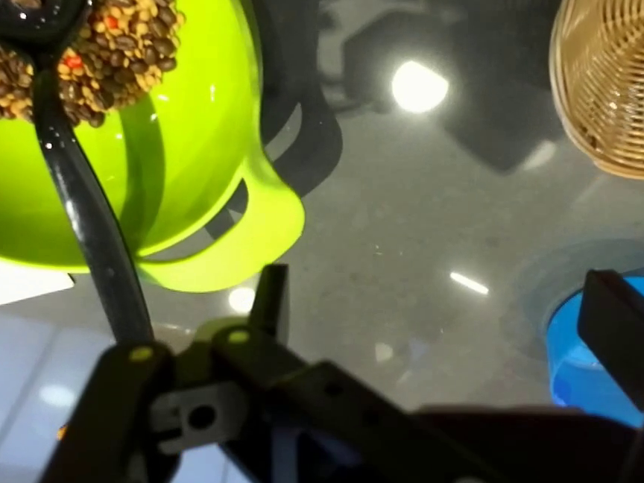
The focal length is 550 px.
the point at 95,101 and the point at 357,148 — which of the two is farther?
the point at 357,148

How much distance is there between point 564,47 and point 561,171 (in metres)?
0.110

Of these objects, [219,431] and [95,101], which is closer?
[219,431]

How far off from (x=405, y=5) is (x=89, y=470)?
0.249 m

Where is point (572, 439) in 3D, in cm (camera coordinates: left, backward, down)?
(-4.1, -8.9, 3.3)

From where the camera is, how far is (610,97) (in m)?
0.263

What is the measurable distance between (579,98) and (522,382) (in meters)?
0.269

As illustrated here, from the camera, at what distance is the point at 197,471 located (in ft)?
1.743

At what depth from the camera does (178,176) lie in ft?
0.921

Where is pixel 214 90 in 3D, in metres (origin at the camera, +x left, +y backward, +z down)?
(0.053, -0.271, -0.075)

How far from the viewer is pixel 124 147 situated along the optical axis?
0.963 feet

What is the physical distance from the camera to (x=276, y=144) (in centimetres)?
31.4

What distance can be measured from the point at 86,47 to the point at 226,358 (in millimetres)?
217

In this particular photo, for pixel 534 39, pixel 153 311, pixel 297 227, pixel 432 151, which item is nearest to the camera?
pixel 297 227

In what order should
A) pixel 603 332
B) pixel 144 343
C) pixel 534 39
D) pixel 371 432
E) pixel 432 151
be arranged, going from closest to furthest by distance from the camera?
pixel 371 432 → pixel 144 343 → pixel 603 332 → pixel 534 39 → pixel 432 151

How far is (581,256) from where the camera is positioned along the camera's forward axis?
360 mm

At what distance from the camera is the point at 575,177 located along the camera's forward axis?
1.057 feet

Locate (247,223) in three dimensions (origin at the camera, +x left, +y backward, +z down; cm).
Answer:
(3.2, -24.0, -0.8)

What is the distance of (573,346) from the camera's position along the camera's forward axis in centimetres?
36.0

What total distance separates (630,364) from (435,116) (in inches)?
7.68

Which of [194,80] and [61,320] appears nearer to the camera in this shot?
[194,80]

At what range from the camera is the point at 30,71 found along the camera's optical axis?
27.0cm

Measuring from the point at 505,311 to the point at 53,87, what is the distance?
314mm
